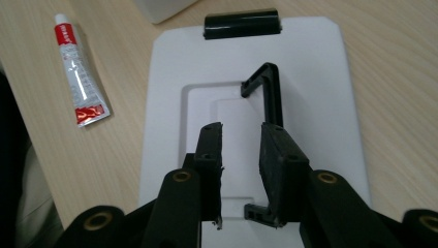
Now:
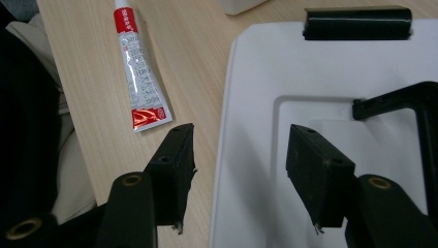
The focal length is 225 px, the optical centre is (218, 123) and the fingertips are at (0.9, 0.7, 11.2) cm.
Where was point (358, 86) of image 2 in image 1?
[243, 71]
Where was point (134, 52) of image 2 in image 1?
[73, 61]
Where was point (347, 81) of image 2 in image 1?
[236, 68]
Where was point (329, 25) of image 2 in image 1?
[220, 27]
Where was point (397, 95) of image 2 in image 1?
[256, 75]
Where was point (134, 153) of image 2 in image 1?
[80, 145]
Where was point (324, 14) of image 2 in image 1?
[217, 19]
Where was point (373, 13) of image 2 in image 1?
[252, 16]
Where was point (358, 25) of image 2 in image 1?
[242, 25]
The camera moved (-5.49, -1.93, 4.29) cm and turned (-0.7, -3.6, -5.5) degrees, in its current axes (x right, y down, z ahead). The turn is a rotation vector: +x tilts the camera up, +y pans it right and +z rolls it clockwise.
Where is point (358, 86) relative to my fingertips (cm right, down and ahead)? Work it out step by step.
Same point in image 1: (243, 71)
Lens distortion: small
With the camera's turn undone = (243, 71) rotated by (0.7, 3.6, 5.5) degrees = (263, 71)
Parallax in x = 263 - 358 = -95 px
Pixels from centre = 263 - 218 = 45 px
Depth = (focal length * move right - pixels from centre * move ahead) / parallax = (225 * (-5.49) - 45 * 4.29) / (-95) = (-1235.25 - 193.05) / (-95) = -1428.3 / (-95) = 15.0 cm
Right of the camera = (x - centre x) * depth / focal length = (358 - 218) * 15.0 / 225 = 9.3 cm
Down from the camera = (y - centre y) * depth / focal length = (86 - 123) * 15.0 / 225 = -2.5 cm
Offset = (right, down, depth) - fingertips = (9.3, -2.5, 15.0) - (0.9, 0.7, 11.2) = (8.4, -3.2, 3.8) cm
Would the fingertips close on that exact spot? no
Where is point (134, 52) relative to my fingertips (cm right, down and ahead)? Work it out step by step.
Same point in image 1: (73, 61)
Lens distortion: small
With the camera's turn undone = (73, 61) rotated by (0.7, 3.6, 5.5) degrees = (98, 48)
Parallax in x = 98 - 134 = -36 px
Pixels from centre = 98 - 218 = -120 px
Depth = (focal length * move right - pixels from centre * move ahead) / parallax = (225 * (-5.49) - (-120) * 4.29) / (-36) = (-1235.25 - (-514.8)) / (-36) = -720.45 / (-36) = 20.0 cm
Right of the camera = (x - centre x) * depth / focal length = (134 - 218) * 20.0 / 225 = -7.5 cm
Down from the camera = (y - centre y) * depth / focal length = (52 - 123) * 20.0 / 225 = -6.3 cm
Offset = (right, down, depth) - fingertips = (-7.5, -6.3, 20.0) - (0.9, 0.7, 11.2) = (-8.4, -7.0, 8.8) cm
Would the fingertips close on that exact spot? no
